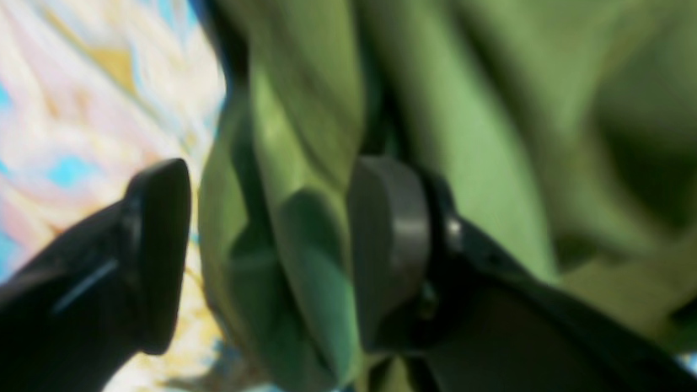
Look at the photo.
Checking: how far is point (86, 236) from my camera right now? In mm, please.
about 78 millimetres
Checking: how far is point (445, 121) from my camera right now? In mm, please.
about 134 millimetres
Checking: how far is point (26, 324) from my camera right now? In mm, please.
about 59 millimetres
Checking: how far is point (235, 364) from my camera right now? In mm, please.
about 146 millimetres
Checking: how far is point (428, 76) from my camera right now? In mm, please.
about 134 millimetres
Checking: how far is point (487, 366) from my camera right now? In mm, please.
about 79 millimetres
